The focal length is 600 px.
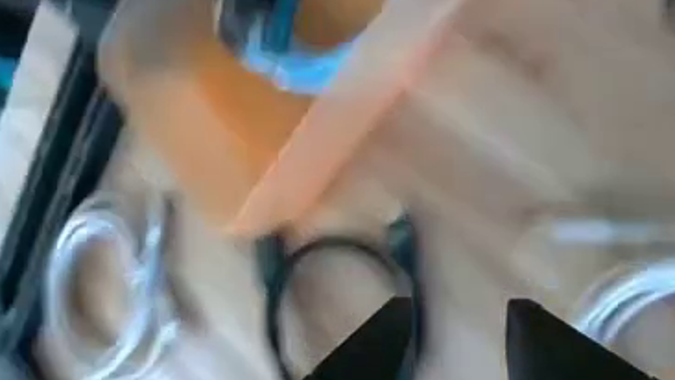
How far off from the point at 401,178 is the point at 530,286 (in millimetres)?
104

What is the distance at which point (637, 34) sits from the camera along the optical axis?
0.28 metres

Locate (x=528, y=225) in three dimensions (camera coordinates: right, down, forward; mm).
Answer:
(103, 19, 311)

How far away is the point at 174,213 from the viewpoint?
0.50m

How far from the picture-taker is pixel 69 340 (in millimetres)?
567

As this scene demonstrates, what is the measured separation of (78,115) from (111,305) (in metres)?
0.17

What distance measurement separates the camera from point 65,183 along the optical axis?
57.5cm

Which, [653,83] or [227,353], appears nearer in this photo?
[653,83]

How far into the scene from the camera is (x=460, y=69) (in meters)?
0.34

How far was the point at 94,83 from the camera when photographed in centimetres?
56.6

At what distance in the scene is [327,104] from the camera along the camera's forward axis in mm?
327

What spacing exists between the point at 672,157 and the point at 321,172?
0.659 ft

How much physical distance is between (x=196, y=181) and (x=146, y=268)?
0.376 ft

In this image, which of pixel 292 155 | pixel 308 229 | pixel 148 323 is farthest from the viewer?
pixel 148 323

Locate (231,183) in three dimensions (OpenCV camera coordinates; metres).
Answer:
(-0.073, -0.004, 0.436)

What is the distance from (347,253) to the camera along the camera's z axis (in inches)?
15.19

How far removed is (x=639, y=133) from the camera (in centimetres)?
28.0

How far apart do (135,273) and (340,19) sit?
0.27 metres

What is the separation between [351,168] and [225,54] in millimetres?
149

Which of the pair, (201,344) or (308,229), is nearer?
(308,229)

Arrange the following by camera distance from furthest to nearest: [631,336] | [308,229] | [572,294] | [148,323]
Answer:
[148,323] → [308,229] → [572,294] → [631,336]

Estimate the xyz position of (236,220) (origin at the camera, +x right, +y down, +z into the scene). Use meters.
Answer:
(-0.058, 0.019, 0.365)

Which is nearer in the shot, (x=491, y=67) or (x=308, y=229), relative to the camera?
(x=491, y=67)
